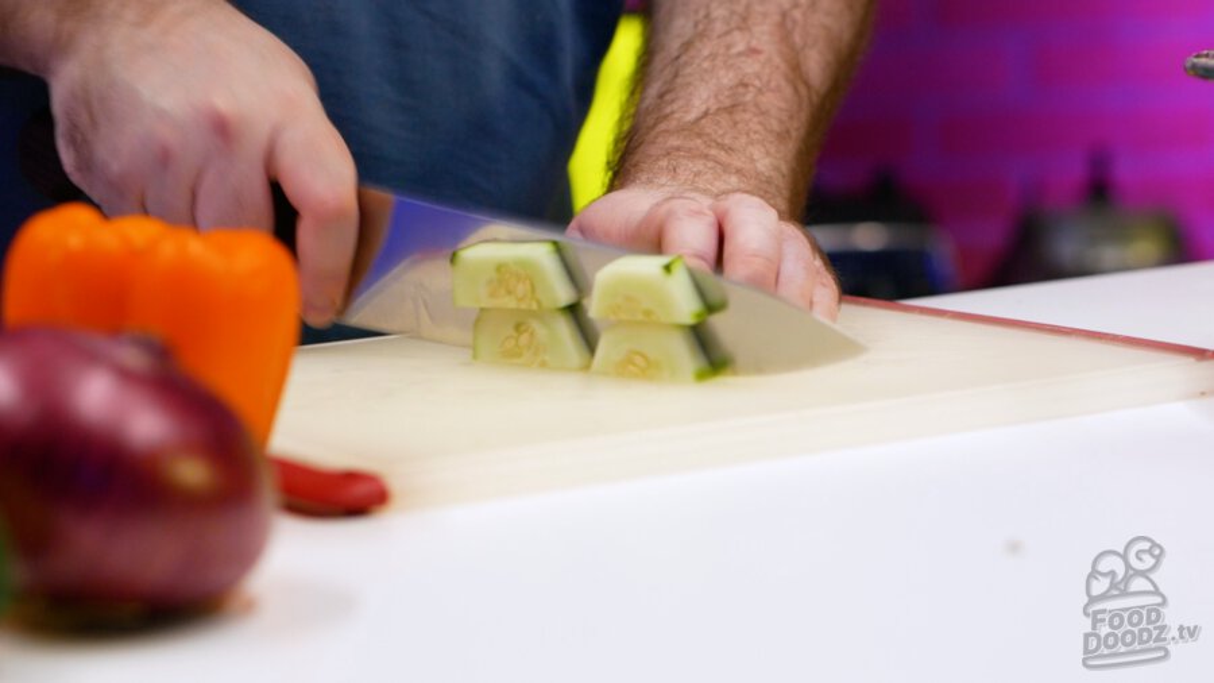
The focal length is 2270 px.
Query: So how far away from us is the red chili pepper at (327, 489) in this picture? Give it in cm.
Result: Approximately 64.6 cm.
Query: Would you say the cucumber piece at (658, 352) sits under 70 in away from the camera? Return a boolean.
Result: true
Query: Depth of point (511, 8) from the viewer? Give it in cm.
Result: It's about 116.4 cm away.
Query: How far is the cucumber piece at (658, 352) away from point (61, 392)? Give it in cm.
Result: Estimated: 29.7 cm.
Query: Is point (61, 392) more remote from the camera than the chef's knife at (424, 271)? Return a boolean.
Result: false
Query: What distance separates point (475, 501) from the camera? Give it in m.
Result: Its depth is about 0.666 m.
